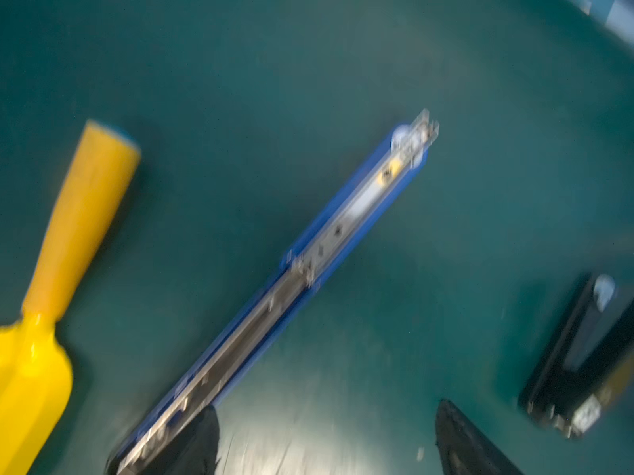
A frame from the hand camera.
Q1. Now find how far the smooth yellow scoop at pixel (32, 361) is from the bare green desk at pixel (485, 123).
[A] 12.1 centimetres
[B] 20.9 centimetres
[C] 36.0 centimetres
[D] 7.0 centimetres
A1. C

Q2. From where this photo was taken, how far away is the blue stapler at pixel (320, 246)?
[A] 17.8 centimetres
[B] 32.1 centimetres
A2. A

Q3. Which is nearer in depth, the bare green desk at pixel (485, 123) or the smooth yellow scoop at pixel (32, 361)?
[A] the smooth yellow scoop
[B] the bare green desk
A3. A

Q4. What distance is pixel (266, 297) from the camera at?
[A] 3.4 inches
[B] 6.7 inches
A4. B

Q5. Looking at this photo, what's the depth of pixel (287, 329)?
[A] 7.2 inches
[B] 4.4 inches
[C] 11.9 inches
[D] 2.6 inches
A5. A

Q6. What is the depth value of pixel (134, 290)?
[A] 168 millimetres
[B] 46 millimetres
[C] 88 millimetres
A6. A

